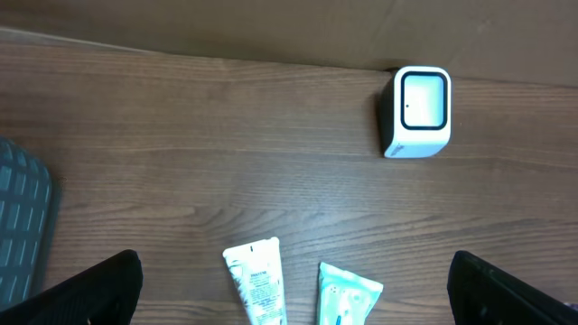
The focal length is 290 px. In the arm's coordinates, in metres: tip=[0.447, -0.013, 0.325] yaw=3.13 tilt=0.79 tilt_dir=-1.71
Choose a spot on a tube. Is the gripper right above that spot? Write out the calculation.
Tube: pixel (251, 258)
Spot straight below the gripper: (258, 263)
Offset right in the image ≈ -0.009 m
Offset up in the image ≈ 0.006 m
Image right, in the arm's axes = (cos(yaw), sin(yaw)) = (cos(3.13), sin(3.13)) = (-1.000, 0.012)
Image up, in the arm's axes = (-sin(yaw), cos(yaw)) = (-0.012, -1.000)
Move = offset right × image right + offset up × image up = -0.009 × (-1.000, 0.012) + 0.006 × (-0.012, -1.000) = (0.009, -0.006) m
New position = tip + move = (0.447, -0.013) + (0.009, -0.006) = (0.456, -0.019) m
Distance to move = √(0.009² + (-0.006)²) = 0.011 m
Lined up (within 0.02 m)? 0.011 < 0.02, so yes
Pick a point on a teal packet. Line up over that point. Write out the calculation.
Teal packet: pixel (349, 292)
Spot straight below the gripper: (258, 263)
Offset right in the image ≈ 0.122 m
Offset up in the image ≈ -0.037 m
Image right, in the arm's axes = (cos(yaw), sin(yaw)) = (cos(3.13), sin(3.13)) = (-1.000, 0.012)
Image up, in the arm's axes = (-sin(yaw), cos(yaw)) = (-0.012, -1.000)
Move = offset right × image right + offset up × image up = 0.122 × (-1.000, 0.012) + (-0.037) × (-0.012, -1.000) = (-0.122, 0.038) m
New position = tip + move = (0.447, -0.013) + (-0.122, 0.038) = (0.325, 0.025) m
Distance to move = √((-0.122)² + 0.038²) = 0.128 m
Lined up to begin with (within 0.02 m)? 0.128 ≥ 0.02, so no
